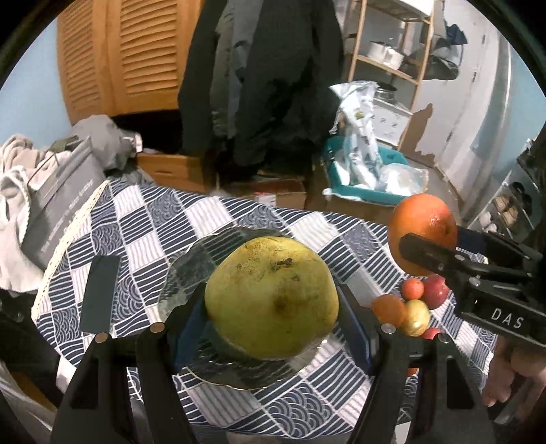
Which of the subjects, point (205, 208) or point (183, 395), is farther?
point (205, 208)

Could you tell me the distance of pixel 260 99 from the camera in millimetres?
443

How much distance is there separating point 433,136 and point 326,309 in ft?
6.66

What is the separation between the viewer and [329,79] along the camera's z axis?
46.3 cm

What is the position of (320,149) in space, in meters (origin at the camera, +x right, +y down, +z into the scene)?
(0.162, -0.265, 0.638)

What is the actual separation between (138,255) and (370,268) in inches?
17.23

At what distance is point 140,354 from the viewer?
2.13 inches

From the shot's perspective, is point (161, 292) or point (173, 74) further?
point (173, 74)

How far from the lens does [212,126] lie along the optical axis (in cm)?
55.3

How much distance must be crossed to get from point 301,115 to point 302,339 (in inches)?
25.03

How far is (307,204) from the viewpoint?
2.580ft

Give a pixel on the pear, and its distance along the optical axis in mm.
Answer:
(271, 300), 75 mm

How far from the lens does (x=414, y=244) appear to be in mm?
115

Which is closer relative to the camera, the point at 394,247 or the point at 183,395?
the point at 394,247

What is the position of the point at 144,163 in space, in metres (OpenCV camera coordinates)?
(-0.559, -0.294, 0.769)

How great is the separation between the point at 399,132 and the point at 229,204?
736 mm

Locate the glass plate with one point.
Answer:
(191, 270)

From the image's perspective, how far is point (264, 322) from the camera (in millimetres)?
77

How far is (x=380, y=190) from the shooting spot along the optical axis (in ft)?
1.92
